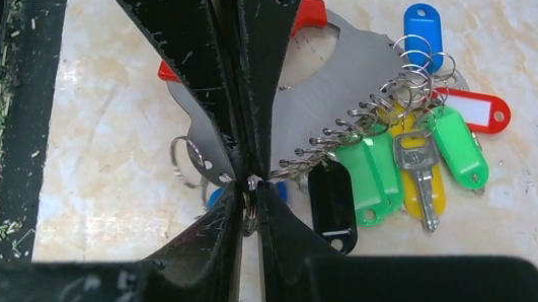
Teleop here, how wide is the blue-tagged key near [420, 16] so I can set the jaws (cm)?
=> It's about 2.1 centimeters across.
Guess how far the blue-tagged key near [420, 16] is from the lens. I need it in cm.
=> That's 24.1 centimeters.
